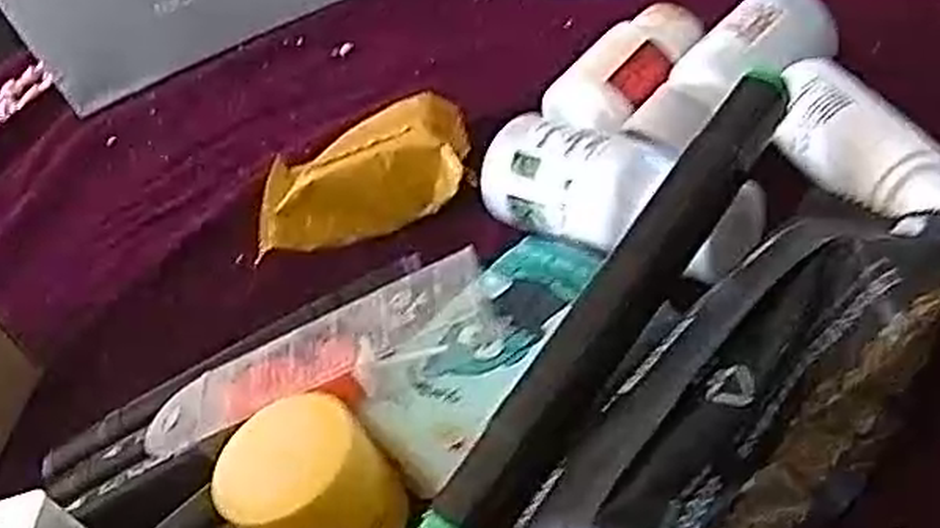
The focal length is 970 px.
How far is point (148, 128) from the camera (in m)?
0.477
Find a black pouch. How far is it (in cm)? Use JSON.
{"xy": [760, 415], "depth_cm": 18.4}
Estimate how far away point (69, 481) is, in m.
0.288
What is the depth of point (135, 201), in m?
0.425
